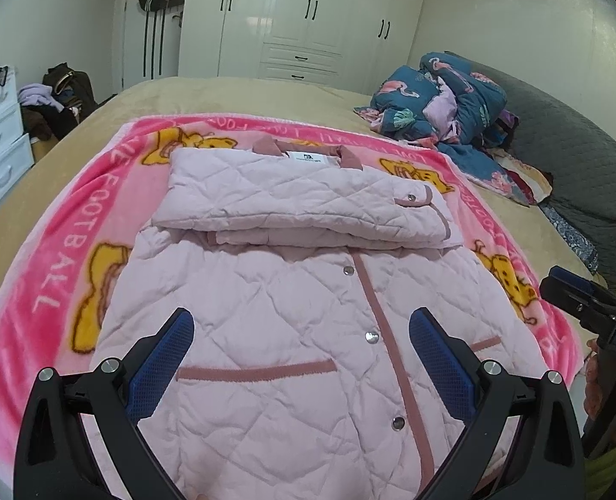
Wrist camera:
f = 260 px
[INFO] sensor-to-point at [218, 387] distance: 19 centimeters
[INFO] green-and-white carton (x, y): green-and-white carton not found
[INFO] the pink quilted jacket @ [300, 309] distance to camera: 28 centimeters
